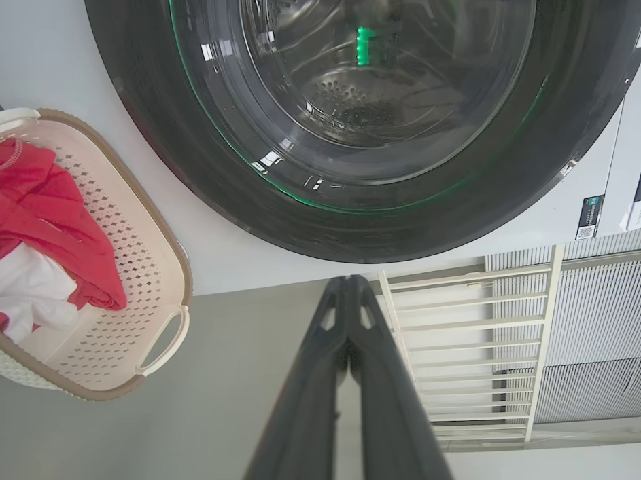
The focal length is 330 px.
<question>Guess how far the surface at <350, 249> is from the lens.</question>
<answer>17.0 inches.</answer>
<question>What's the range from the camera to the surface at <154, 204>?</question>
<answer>19.0 inches.</answer>
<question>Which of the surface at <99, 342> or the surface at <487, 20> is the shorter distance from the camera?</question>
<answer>The surface at <487, 20>.</answer>
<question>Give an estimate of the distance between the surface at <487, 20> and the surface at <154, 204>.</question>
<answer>18.2 inches.</answer>
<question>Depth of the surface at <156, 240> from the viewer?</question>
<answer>19.6 inches.</answer>
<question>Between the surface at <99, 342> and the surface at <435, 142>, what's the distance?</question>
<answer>20.8 inches.</answer>
